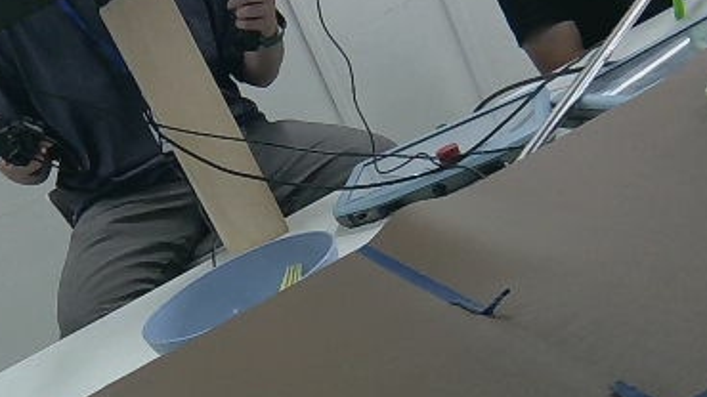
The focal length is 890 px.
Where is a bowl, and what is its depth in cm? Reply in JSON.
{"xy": [241, 283], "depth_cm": 89.5}
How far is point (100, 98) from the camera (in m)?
1.627
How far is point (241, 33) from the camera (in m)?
1.506
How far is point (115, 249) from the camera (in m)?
1.500
